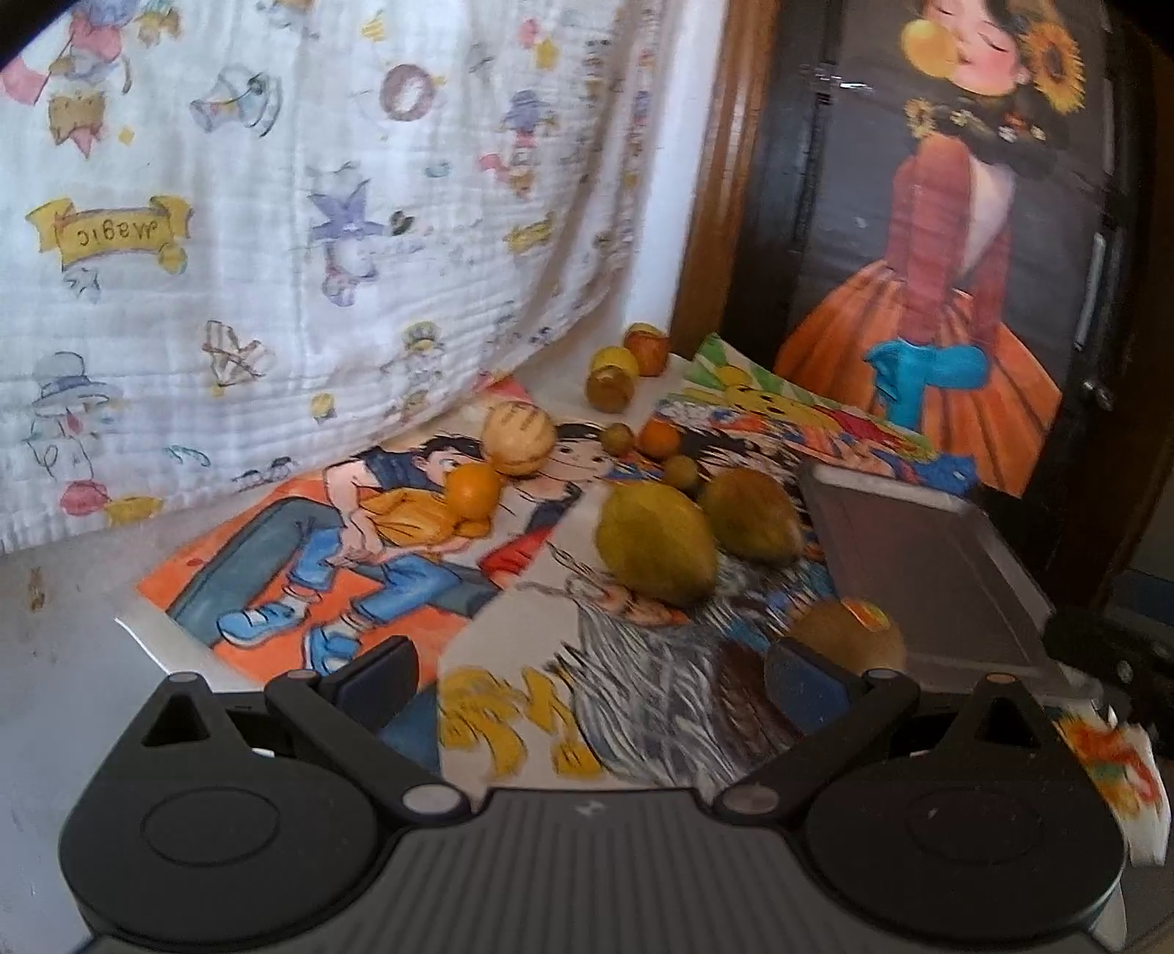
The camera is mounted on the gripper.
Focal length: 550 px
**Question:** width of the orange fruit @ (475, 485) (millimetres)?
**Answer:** I'd say 33 millimetres.

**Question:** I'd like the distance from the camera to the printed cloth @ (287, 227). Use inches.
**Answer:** Somewhere near 7.5 inches.

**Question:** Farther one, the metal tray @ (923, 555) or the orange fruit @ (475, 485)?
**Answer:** That's the metal tray.

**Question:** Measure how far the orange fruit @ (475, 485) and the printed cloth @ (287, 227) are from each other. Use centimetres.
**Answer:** Approximately 17.3 centimetres.

